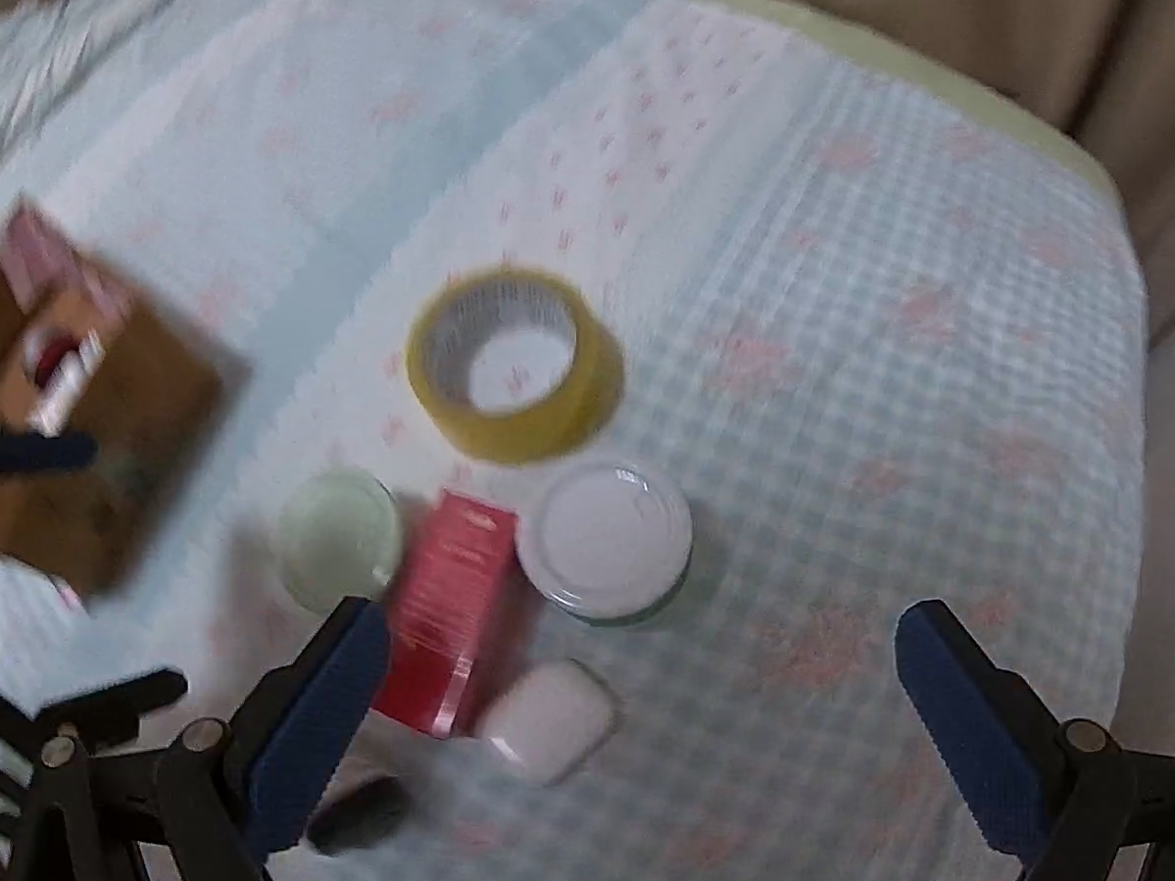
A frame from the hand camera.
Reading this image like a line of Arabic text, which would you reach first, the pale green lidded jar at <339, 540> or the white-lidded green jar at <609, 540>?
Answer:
the white-lidded green jar
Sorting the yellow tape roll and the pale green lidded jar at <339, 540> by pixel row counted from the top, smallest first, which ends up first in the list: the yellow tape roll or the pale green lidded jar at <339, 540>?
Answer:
the yellow tape roll
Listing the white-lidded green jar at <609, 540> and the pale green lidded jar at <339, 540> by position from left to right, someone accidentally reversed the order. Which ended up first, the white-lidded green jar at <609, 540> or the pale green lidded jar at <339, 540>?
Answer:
the white-lidded green jar
